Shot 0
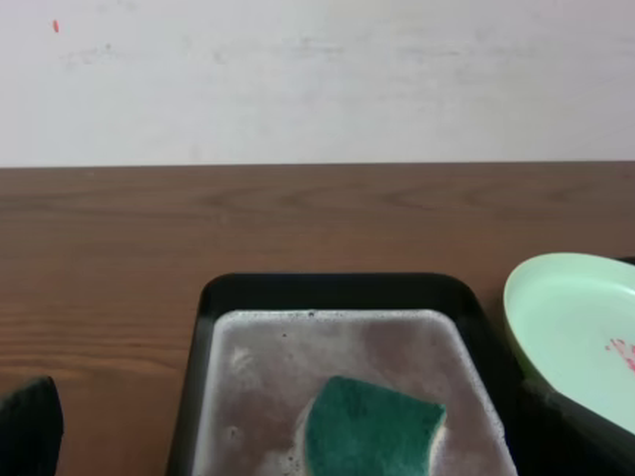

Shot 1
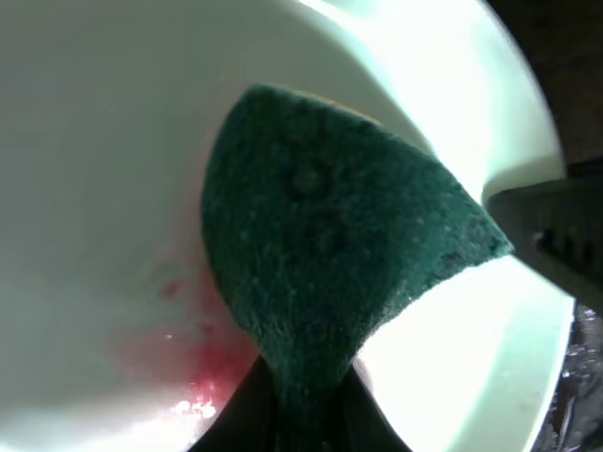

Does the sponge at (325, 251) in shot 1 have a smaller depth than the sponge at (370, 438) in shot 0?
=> Yes.
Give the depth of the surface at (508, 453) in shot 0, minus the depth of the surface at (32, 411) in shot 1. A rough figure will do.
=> 176 mm.
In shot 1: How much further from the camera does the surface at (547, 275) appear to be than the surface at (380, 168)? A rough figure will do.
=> 25 mm.
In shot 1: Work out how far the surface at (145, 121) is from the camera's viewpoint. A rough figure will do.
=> 87 mm.
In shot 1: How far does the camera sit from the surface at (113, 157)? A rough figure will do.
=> 86 mm.
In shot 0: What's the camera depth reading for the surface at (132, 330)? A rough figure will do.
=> 344 mm.
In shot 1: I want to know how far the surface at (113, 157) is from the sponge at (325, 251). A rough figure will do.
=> 49 mm.
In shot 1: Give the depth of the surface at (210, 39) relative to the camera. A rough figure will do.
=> 89 mm.
